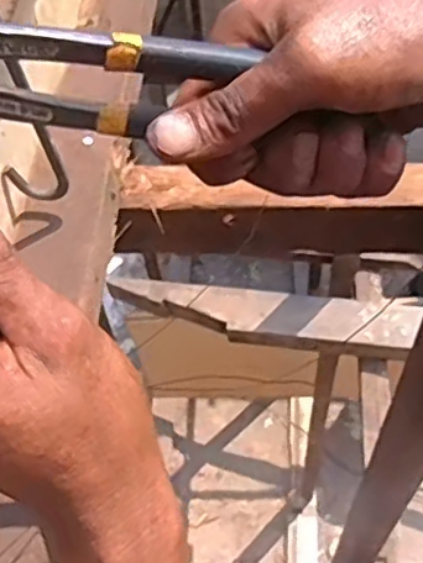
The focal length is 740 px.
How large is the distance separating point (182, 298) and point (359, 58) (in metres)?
1.418

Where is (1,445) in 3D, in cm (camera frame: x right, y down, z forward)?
(-6.9, 5.4, 24.6)

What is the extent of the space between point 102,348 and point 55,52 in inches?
4.13

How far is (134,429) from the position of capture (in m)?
0.272

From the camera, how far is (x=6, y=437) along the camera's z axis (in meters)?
0.245

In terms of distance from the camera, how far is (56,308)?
257 mm

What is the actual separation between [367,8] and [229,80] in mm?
54

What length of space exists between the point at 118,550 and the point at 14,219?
0.334 metres

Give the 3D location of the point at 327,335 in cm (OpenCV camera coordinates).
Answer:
(24.7, 11.3, 159.8)

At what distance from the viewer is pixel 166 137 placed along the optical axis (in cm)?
26.1

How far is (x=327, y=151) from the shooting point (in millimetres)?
286

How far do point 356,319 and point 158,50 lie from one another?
138.8cm

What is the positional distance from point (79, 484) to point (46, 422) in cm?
2.9

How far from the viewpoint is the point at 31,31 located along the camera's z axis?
0.246 meters

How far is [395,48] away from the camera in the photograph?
240 mm

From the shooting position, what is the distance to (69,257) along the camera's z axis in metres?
0.526

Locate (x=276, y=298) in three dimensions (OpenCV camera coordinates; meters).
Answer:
(0.142, 0.034, 1.634)

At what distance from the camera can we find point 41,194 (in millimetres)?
539
